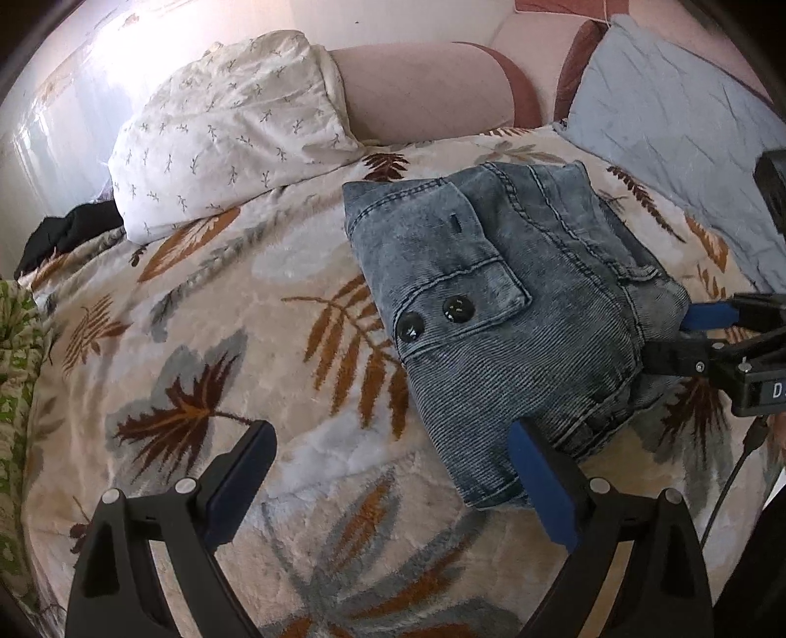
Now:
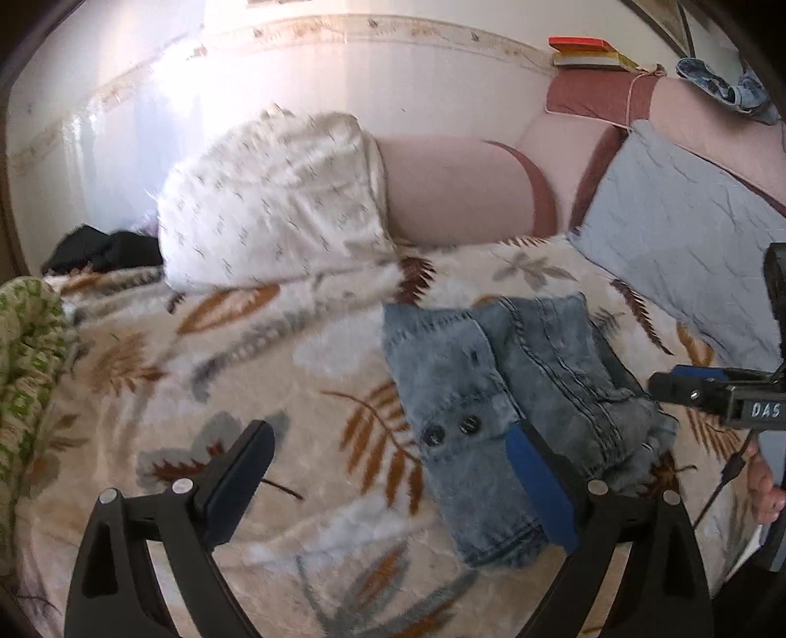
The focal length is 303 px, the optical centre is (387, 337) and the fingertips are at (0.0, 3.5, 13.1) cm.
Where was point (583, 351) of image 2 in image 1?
[593, 221]
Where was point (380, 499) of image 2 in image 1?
[354, 417]
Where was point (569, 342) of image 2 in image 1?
[574, 210]
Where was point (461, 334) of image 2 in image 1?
[435, 200]
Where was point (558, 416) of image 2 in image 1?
[575, 298]
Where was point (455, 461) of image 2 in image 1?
[442, 360]
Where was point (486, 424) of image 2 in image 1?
[480, 307]
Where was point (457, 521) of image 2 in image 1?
[450, 447]
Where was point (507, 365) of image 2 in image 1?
[501, 234]
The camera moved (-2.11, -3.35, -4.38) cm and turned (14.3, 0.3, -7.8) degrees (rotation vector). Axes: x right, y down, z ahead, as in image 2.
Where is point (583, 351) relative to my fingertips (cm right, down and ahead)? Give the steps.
Match in image 1: (593, 221)
Lens distortion: too large to triangulate
Depth by eye ≈ 24.1 cm
Right of the camera ≈ 18.5 cm
Down from the camera ≈ 1.3 cm
From the fingertips = (right, down, depth) - fingertips = (18.5, 1.3, 24.1) - (0.0, 3.5, 13.1) = (18.5, -2.2, 11.0) cm
Between the fingers? no
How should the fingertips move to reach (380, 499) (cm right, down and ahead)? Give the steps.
Match in image 1: (354, 417)
Lens distortion: large, but it mostly cancels out here
With the camera's turn undone = (354, 417) rotated by (-14.3, -0.3, 7.8) degrees = (332, 499)
Shift in x = 332 - 380 = -48 px
Pixels from centre = 332 - 387 = -55 px
Depth = (focal length * move right - pixels from centre * move ahead) / shift = (303 * (-2.11) - (-55) * (-4.38)) / (-48) = (-639.33 - 240.9) / (-48) = -880.23 / (-48) = 18.3 cm
Right of the camera ≈ -0.5 cm
Down from the camera ≈ 11.0 cm
From the fingertips = (right, down, depth) - fingertips = (-0.5, 11.0, 18.3) - (0.0, 3.5, 13.1) = (-0.5, 7.5, 5.2) cm
Between the fingers? no
